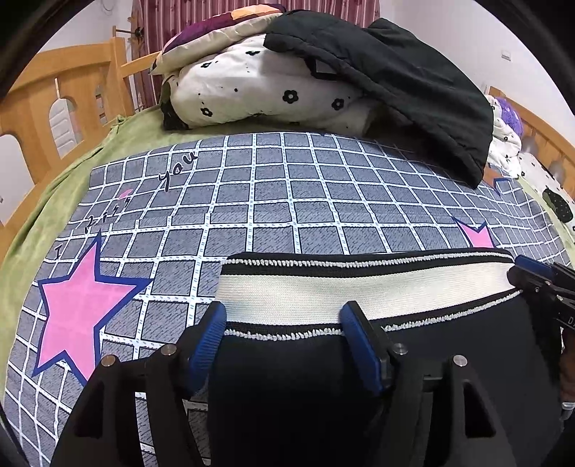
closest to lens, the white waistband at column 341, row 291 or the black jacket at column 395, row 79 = white waistband
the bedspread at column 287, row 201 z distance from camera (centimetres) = 22.8
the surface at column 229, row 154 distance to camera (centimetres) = 28.7
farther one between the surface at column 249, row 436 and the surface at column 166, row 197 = surface at column 166, row 197
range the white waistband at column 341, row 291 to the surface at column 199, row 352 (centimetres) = 8.6
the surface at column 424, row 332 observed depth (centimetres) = 11.1
